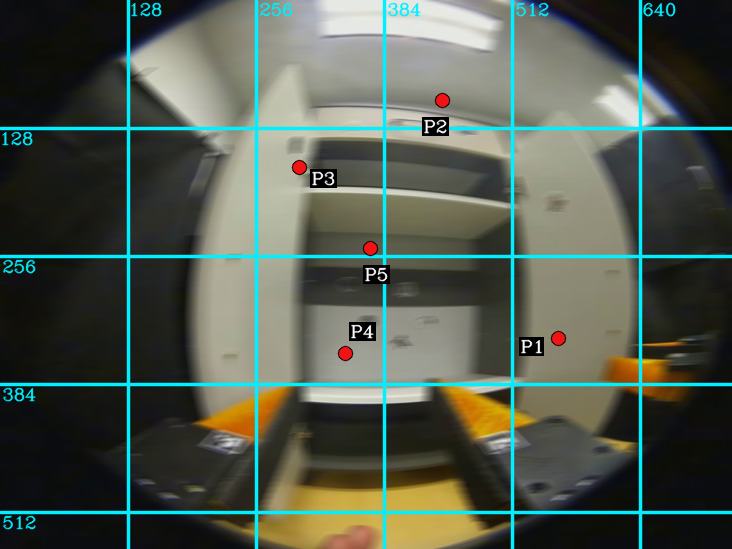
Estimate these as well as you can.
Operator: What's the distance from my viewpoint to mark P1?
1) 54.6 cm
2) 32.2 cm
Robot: 2
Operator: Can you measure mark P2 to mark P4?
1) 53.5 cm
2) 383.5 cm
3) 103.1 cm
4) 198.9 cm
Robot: 4
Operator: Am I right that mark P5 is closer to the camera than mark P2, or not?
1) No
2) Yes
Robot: 2
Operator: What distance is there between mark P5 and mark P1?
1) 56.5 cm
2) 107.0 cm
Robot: 1
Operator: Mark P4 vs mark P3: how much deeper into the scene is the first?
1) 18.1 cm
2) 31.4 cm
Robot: 2
